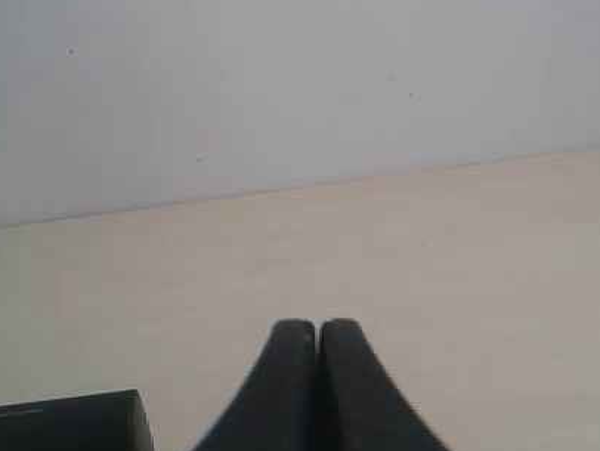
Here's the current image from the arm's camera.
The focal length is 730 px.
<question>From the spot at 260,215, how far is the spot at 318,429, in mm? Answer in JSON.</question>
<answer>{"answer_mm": 571}</answer>
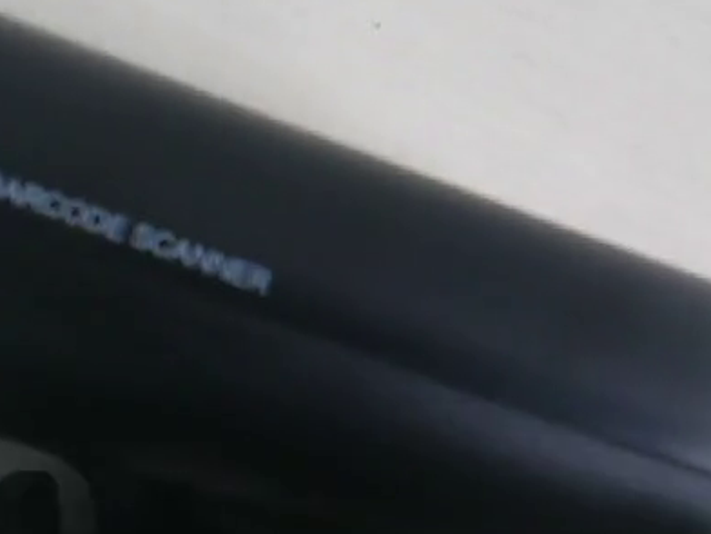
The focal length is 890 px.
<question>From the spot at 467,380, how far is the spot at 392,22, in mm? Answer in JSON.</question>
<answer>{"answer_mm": 89}</answer>
